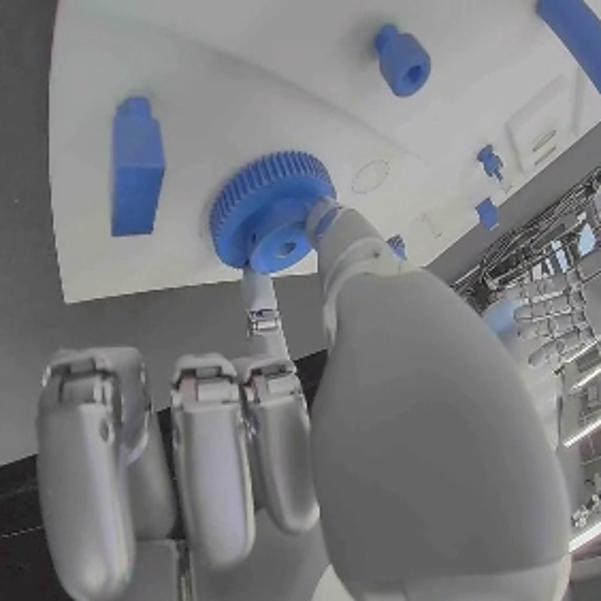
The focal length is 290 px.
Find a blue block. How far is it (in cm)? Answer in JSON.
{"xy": [137, 165], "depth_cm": 5.2}
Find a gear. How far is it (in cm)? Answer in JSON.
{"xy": [271, 209], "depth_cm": 11.2}
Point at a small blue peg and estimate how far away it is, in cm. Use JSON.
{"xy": [399, 56], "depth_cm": 6.2}
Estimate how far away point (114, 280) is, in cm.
11.0
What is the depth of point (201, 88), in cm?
6.7
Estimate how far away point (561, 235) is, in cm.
56.9
